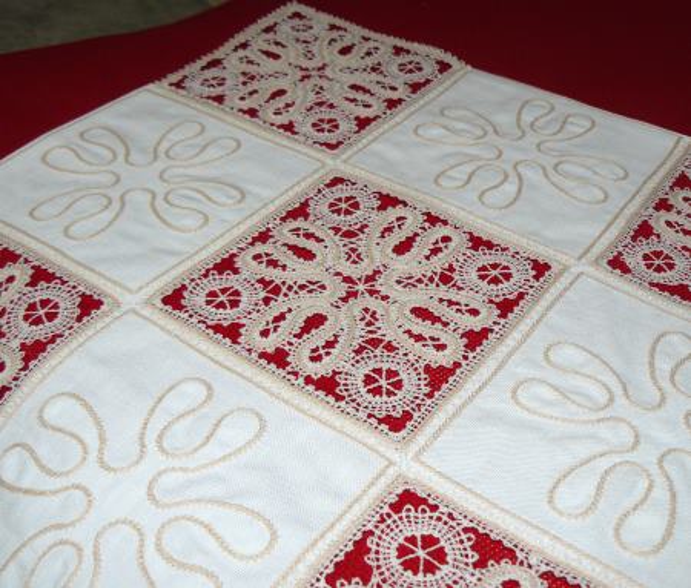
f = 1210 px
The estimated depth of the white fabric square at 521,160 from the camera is 73.6 cm.
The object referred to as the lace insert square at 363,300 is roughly 19.3 cm long.
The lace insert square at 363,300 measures 12.4 cm across.
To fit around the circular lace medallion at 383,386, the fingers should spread 4.2 cm.
